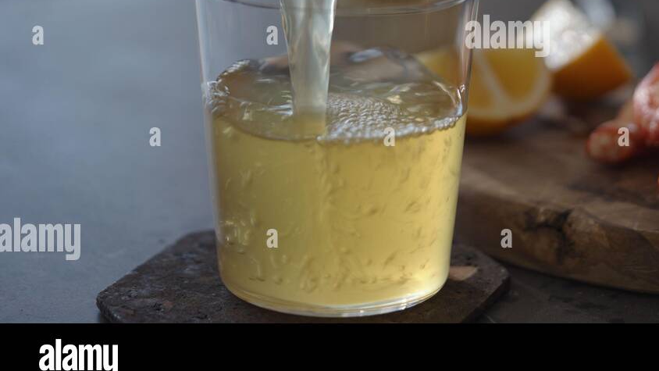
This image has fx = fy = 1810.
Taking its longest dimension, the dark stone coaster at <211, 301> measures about one hundred twenty-five millimetres.
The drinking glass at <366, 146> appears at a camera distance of five hundred thirty millimetres.
